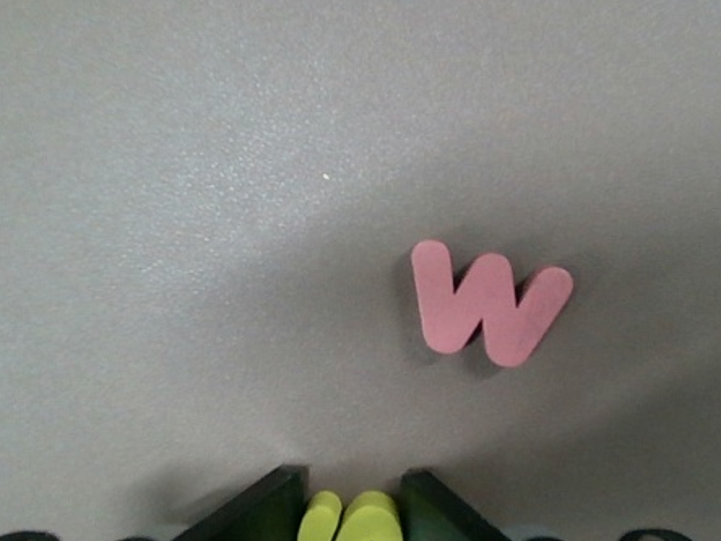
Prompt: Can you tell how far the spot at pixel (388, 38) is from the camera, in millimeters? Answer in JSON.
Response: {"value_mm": 142}

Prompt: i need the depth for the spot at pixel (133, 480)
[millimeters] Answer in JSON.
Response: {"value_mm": 155}

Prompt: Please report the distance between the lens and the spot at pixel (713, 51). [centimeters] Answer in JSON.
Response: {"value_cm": 13.7}

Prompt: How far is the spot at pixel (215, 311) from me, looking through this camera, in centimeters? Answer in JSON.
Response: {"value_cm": 15.0}

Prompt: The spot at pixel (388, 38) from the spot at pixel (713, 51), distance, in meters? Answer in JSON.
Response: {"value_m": 0.074}

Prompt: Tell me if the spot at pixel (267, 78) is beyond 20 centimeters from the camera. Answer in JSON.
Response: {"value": false}

